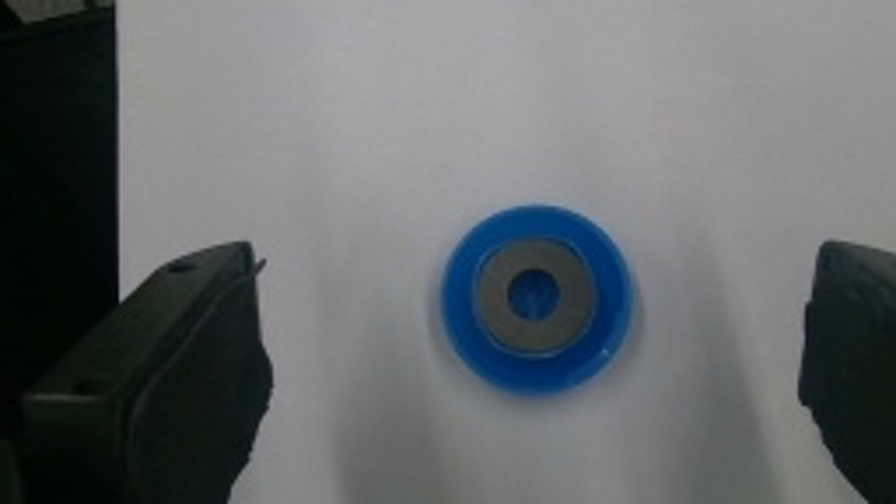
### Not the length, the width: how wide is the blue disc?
2.9 centimeters

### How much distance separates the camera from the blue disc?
11.8 centimeters

